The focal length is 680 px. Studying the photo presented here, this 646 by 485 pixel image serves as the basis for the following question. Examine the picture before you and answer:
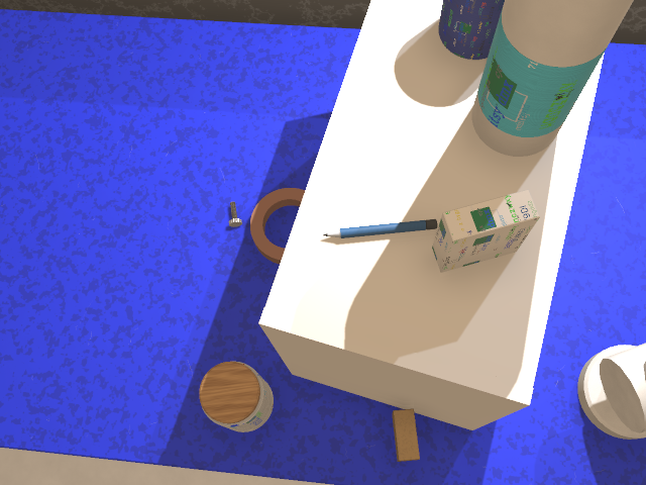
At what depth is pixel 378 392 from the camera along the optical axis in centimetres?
83.4

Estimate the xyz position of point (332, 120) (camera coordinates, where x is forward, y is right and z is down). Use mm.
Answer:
(698, 10, -124)

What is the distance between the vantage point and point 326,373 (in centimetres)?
81.4

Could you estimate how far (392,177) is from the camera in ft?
2.210

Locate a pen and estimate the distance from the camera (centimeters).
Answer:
[384, 228], 64.6 centimeters

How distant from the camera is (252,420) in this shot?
83.5cm

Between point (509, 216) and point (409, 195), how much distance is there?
13.1 centimetres

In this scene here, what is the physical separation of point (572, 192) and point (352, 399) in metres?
0.422

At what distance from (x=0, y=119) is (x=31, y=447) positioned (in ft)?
1.703

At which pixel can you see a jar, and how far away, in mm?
(235, 396), 809 mm

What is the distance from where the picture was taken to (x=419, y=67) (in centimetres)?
71.3

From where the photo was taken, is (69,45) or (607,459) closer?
(607,459)

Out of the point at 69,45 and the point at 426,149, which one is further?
the point at 69,45

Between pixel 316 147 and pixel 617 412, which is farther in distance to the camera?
pixel 316 147

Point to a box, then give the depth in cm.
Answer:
(483, 230), 55.4 cm

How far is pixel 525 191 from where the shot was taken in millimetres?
563

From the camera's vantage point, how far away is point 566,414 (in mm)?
901

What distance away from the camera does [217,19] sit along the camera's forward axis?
116.2cm

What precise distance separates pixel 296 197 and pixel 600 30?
568 millimetres

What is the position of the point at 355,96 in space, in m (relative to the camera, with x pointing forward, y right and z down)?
(0.706, 0.034, -0.151)
